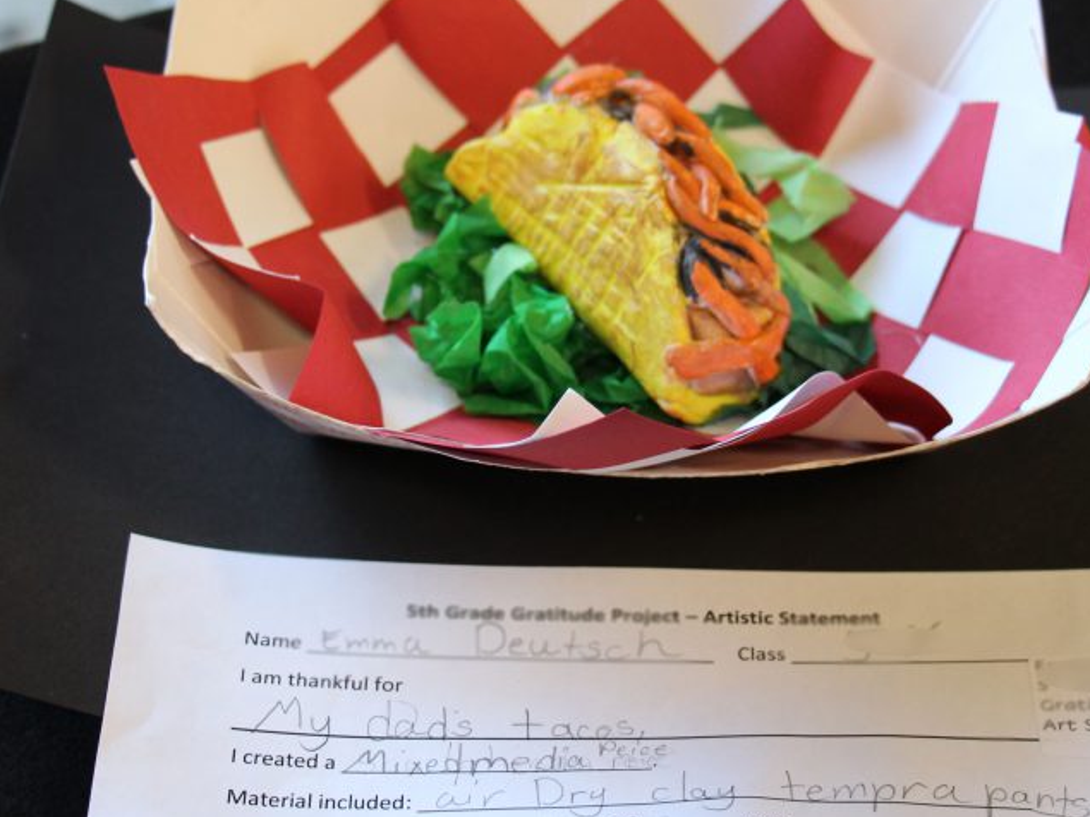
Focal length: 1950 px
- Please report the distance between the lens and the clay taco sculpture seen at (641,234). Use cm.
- Around 41.9 centimetres.
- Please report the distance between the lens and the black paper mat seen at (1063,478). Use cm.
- Around 42.5 centimetres.
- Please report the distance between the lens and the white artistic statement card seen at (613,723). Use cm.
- Around 38.8 centimetres.
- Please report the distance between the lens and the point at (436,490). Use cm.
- Around 41.1 centimetres.
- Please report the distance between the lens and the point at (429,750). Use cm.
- Around 38.3 centimetres.
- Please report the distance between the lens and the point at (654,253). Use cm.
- Around 41.7 centimetres.
